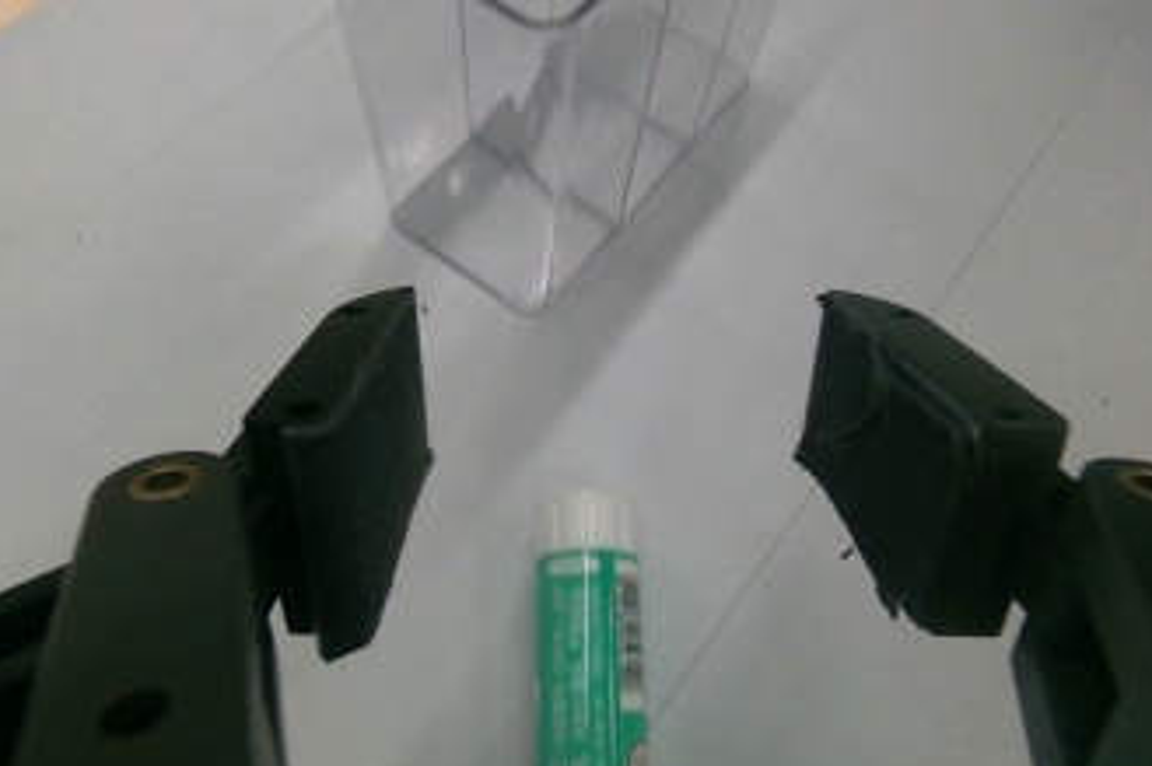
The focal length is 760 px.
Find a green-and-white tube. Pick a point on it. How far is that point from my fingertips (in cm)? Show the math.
Where the fingertips would meet: at (601, 387), depth ≈ 10.8 cm
Green-and-white tube: at (590, 655), depth ≈ 16.4 cm
Forward = object depth − fingertip depth = 16.4 − 10.8 = 5.6 cm
Right of the fingertips ≈ 0.0 cm
Down from the fingertips ≈ 5.5 cm
Distance = √(forward² + right² + down²) = √(5.6² + 0.0² + 5.5²) = 7.8 cm
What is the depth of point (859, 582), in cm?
19.7
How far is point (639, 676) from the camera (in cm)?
16.6
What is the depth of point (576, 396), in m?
0.213
